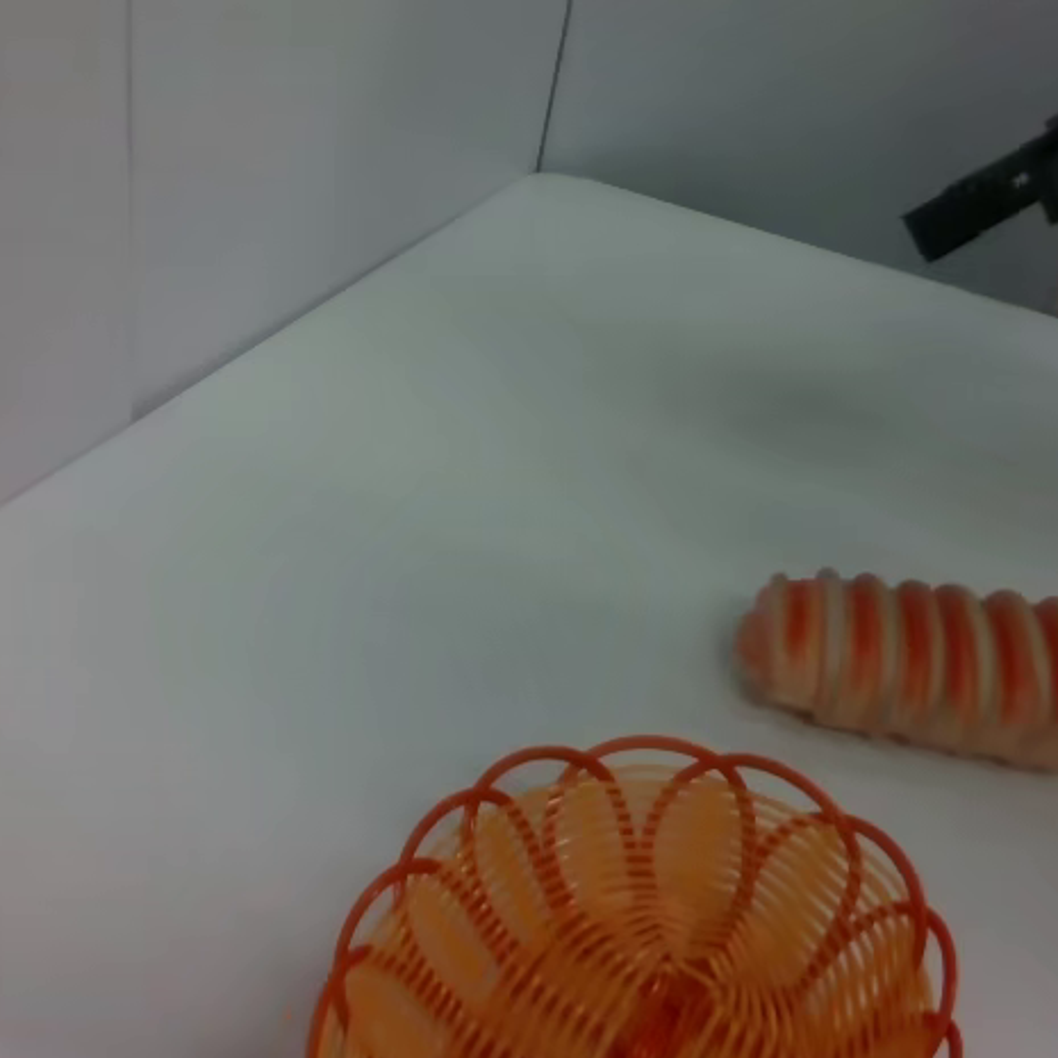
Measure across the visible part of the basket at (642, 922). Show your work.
Actual size ≈ 17.0 cm
Edge pixels: (349, 914), (936, 914)
Size in pixels = 936 - 349 = 587 px
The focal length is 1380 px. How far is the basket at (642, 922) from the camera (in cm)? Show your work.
Distance from the camera = focal length * actual size / size in pixels = 1380 * 17.0 / 587 = 40.0 cm
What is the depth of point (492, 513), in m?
0.574
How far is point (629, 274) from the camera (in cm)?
78.3
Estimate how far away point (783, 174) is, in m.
0.867
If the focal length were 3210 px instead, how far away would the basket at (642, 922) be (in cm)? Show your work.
Distance from the camera = focal length * actual size / size in pixels = 3210 * 17.0 / 587 = 93.0 cm
